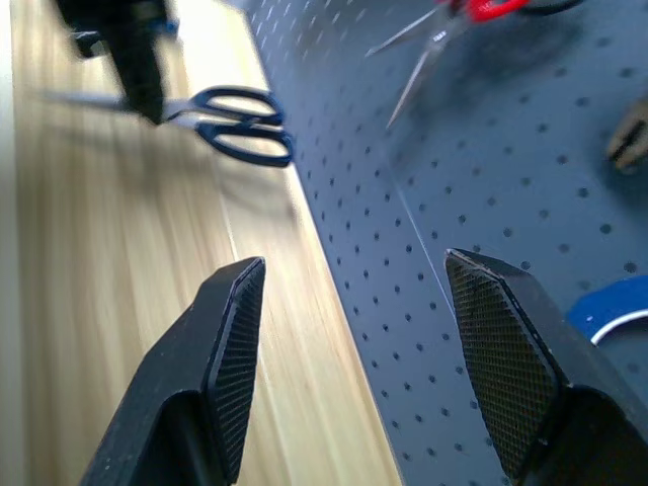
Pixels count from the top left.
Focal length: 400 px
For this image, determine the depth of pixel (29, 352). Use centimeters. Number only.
20.2

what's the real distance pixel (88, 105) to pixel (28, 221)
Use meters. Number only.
0.114

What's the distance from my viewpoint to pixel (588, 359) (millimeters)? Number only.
61

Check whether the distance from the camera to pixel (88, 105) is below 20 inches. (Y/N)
Y.

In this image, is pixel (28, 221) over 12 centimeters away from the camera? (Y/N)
Y.

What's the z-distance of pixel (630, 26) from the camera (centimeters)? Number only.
22.1

